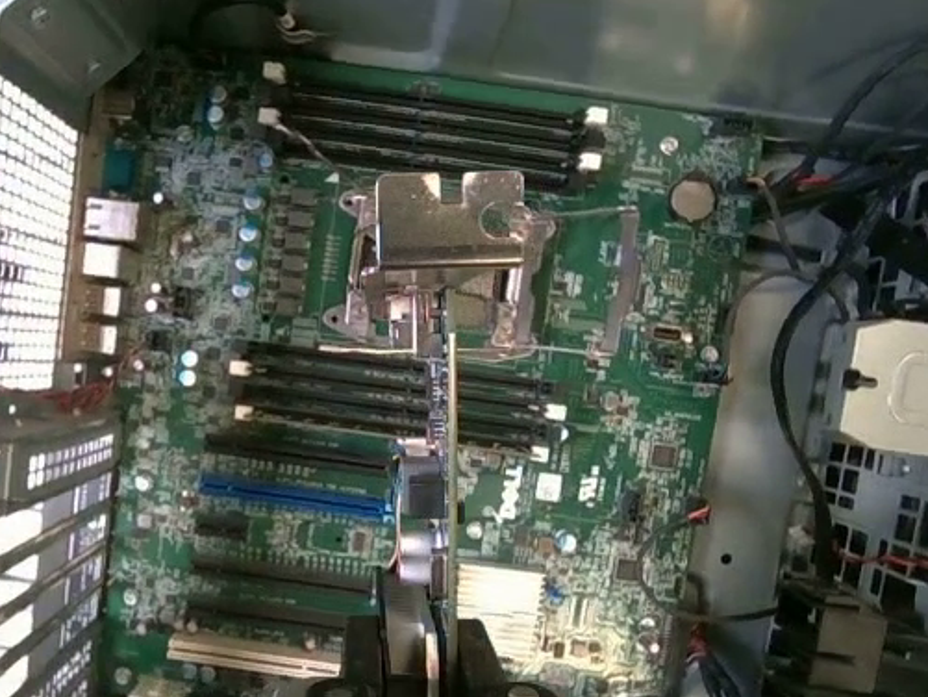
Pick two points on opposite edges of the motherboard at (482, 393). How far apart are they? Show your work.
Actual span ≈ 28.8 cm
Opposite edges: (120, 375), (715, 406)
Span in the image = √((715 - 120)² + (406 - 375)²) = 596 px
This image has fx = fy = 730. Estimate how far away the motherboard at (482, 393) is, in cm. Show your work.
Depth = focal length · actual span / span in the image = 730 · 28.8 / 596 = 35.3 cm
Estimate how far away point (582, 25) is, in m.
0.28
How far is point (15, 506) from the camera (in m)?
0.26
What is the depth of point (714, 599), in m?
0.37
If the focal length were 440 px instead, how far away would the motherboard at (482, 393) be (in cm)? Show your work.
Depth = focal length · actual span / span in the image = 440 · 28.8 / 596 = 21.3 cm
